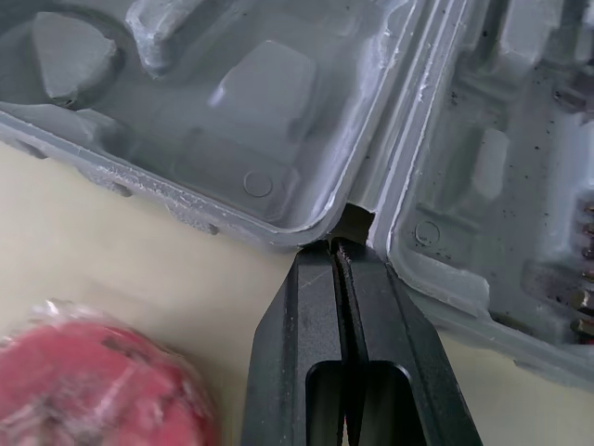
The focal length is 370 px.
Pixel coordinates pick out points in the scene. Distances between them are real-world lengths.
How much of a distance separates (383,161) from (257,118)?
0.042 meters

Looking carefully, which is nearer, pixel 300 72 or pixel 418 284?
pixel 418 284

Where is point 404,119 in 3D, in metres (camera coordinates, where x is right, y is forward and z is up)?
(0.030, 0.100, 0.028)

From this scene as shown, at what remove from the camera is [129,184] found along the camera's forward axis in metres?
0.093

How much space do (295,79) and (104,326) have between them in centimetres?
8.9

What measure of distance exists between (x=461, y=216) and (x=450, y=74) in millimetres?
43

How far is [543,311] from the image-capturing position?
0.107 meters

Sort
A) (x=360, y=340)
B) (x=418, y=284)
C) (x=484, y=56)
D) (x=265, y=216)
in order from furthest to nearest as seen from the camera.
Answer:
(x=484, y=56), (x=265, y=216), (x=418, y=284), (x=360, y=340)

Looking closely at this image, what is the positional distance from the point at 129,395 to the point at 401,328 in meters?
0.055

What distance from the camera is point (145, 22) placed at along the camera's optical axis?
0.112 metres

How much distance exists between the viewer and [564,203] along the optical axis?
0.123 metres

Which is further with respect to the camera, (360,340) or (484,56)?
(484,56)

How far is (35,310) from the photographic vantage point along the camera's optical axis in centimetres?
9.0

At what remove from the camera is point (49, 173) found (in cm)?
9.4

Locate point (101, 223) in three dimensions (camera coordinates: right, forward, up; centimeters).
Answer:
(-5.1, 9.6, 0.0)

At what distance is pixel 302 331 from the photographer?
62 millimetres

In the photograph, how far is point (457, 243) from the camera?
11.0 cm
